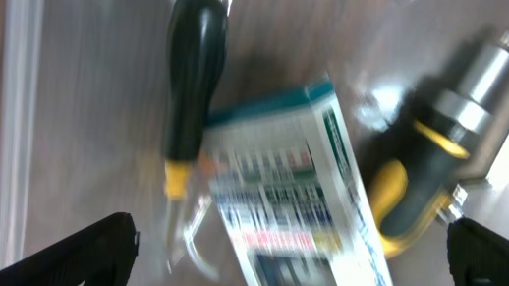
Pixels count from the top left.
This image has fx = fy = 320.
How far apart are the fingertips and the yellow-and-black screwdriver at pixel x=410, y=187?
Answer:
0.072 meters
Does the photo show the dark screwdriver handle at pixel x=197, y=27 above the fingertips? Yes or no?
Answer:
Yes
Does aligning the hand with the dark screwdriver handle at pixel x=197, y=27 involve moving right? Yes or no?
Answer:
No
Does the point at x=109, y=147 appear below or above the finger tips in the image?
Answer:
Above
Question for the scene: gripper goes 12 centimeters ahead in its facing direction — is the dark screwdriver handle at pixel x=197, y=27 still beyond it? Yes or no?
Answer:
No
